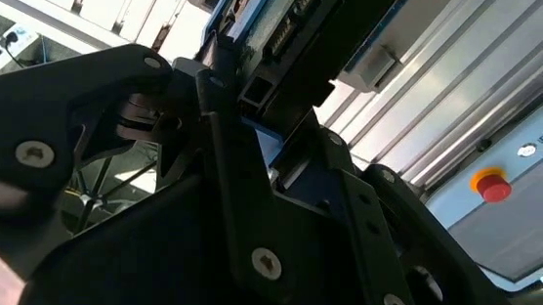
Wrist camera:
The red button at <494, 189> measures 2.6 centimeters across.
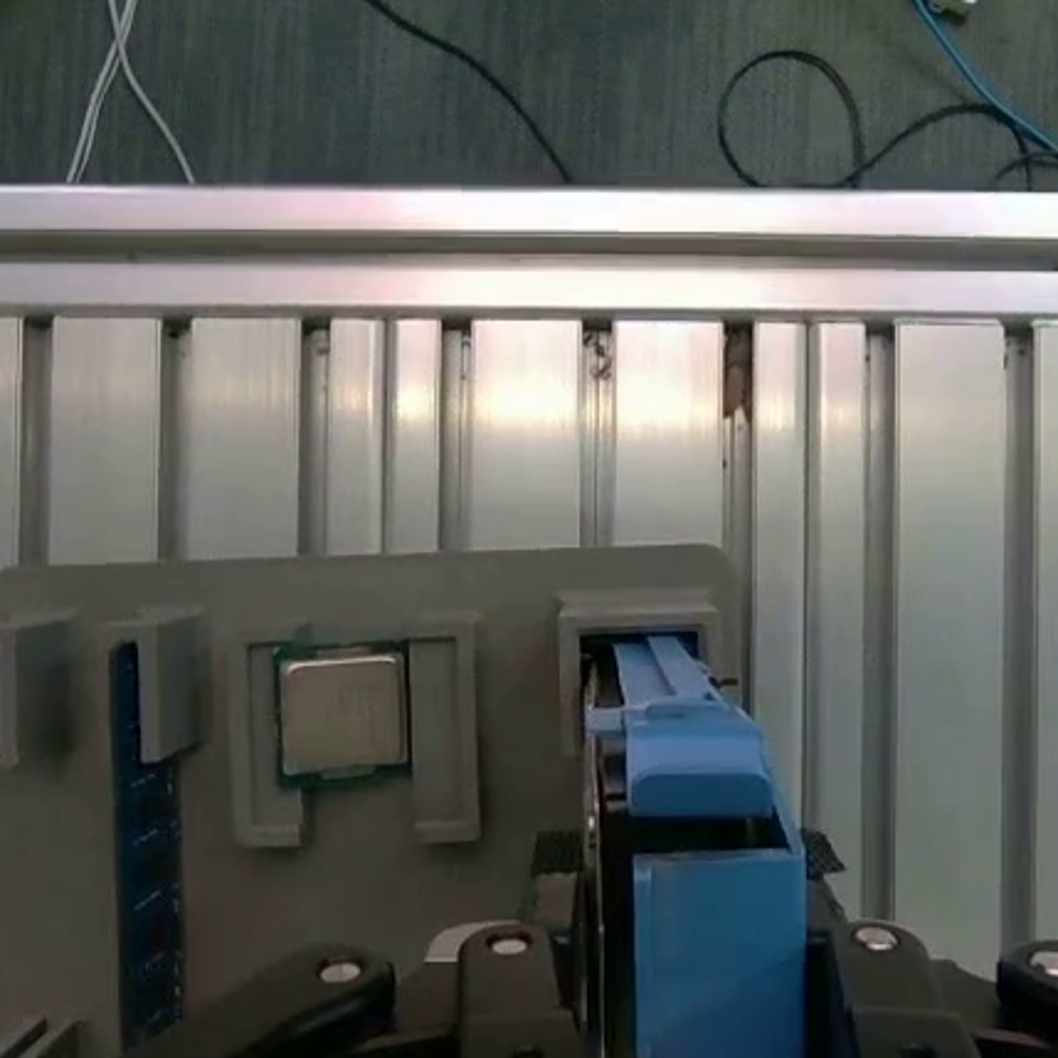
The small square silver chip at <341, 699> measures 3.2 centimeters across.
